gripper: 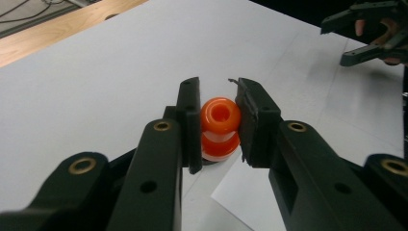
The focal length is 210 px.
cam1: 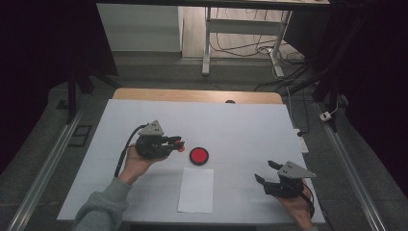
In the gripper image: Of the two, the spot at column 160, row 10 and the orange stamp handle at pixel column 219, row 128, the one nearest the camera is the orange stamp handle at pixel column 219, row 128.
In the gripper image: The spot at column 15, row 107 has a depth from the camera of 9.4 in.
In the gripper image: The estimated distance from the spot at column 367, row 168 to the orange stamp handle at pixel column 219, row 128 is 2.3 in.
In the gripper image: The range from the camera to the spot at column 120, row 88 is 10.9 in.
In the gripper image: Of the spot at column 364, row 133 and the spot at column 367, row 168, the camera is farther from the spot at column 364, row 133.
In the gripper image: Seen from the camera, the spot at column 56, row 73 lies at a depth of 11.0 in.
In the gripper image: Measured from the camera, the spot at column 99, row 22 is 15.5 in away.
